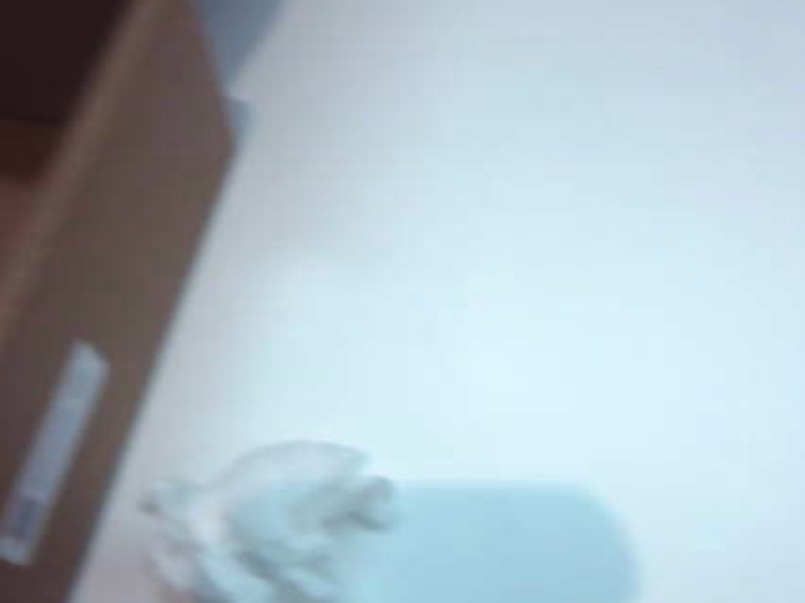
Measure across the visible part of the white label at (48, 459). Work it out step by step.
Physical span ≈ 4.3 cm
Opposite edges: (6, 561), (94, 349)
Span in pixels = √((94 − 6)² + (561 − 349)²) = 230 px
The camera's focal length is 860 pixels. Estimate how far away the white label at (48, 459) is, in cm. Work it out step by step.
Distance = focal length × physical span ÷ span in pixels = 860 × 4.3 ÷ 230 = 16.1 cm
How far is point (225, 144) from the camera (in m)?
0.22
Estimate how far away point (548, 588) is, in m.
0.19
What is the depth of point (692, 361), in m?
0.21
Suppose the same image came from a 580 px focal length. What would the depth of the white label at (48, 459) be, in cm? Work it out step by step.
Distance = focal length × physical span ÷ span in pixels = 580 × 4.3 ÷ 230 = 10.8 cm
